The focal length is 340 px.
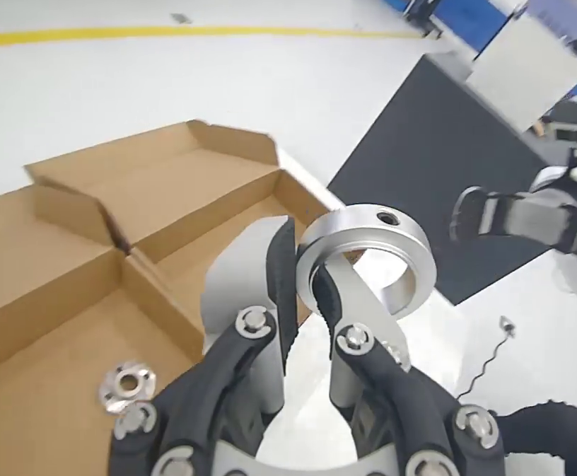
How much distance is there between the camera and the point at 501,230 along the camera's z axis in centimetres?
36.1

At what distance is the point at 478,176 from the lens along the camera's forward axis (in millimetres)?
1097

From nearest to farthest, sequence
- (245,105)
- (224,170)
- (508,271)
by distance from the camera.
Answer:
(224,170)
(508,271)
(245,105)

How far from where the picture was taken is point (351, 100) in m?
2.954

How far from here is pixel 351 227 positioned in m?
0.108

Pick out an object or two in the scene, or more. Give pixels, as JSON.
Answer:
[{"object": "metal ring", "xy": [371, 222]}]

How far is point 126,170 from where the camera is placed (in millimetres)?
607

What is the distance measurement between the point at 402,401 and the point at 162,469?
49 mm

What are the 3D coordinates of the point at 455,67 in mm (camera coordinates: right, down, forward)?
(574, -587, 1136)

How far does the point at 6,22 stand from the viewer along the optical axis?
1644 millimetres

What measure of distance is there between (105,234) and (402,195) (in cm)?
111.7

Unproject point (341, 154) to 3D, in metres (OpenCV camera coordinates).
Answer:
(0.364, -0.574, 2.342)

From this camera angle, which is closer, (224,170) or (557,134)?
(557,134)

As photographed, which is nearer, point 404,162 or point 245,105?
point 404,162

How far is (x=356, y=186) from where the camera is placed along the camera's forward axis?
1408 millimetres

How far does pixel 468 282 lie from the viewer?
1.280 metres

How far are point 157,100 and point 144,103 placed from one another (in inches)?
3.15

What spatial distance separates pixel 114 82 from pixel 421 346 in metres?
1.873
